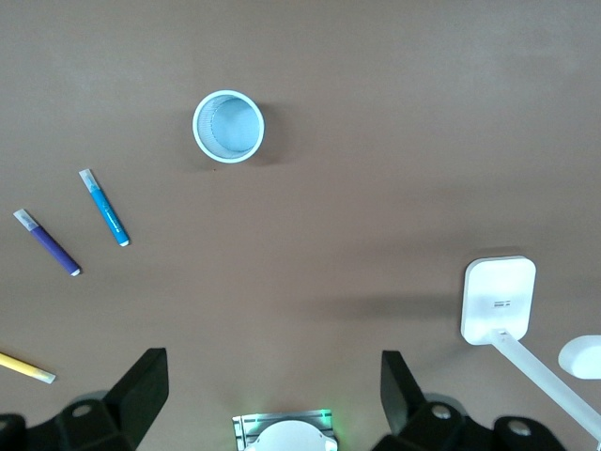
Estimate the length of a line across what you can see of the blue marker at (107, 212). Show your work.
True size: about 13.5 cm
Opposite edges: (83, 169), (126, 245)
Apparent size = sqrt((126 - 83)^2 + (245 - 169)^2) = 87 px
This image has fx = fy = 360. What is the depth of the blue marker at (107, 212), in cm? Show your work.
Distance from the camera = focal length * true size / apparent size = 360 * 13.5 / 87 = 55.9 cm
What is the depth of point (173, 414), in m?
0.708
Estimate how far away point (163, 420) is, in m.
0.711
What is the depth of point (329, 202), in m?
0.595
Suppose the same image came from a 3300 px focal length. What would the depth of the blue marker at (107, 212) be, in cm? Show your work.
Distance from the camera = focal length * true size / apparent size = 3300 * 13.5 / 87 = 512.1 cm
